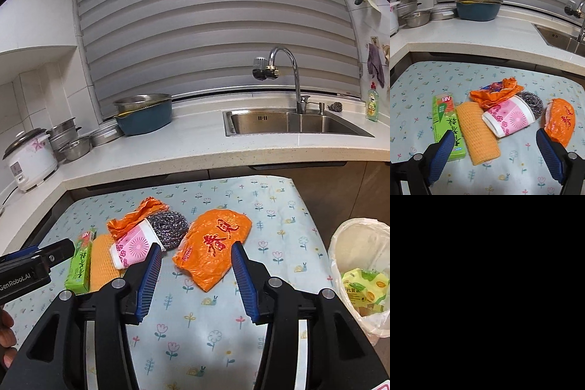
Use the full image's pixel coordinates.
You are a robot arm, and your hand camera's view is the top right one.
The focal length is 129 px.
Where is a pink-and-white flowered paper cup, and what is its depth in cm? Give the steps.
Pixel: (511, 117)
Edges: (489, 127), (529, 106)
Apparent size = √((529 − 489)² + (127 − 106)²) = 45 px
True size ≈ 9.3 cm
Depth = focal length × true size ÷ apparent size = 129 × 9.3 ÷ 45 = 26.7 cm
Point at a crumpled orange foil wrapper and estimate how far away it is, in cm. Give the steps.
Pixel: (496, 94)
Edges: (475, 102), (516, 81)
Apparent size = √((516 − 475)² + (102 − 81)²) = 46 px
True size ≈ 10.6 cm
Depth = focal length × true size ÷ apparent size = 129 × 10.6 ÷ 46 = 29.7 cm
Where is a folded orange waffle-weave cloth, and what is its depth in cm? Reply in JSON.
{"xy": [478, 134], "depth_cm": 23.1}
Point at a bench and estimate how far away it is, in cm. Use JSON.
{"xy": [473, 193], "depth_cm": 16.7}
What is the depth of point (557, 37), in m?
0.790
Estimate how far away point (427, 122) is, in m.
0.256
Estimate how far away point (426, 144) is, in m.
0.219
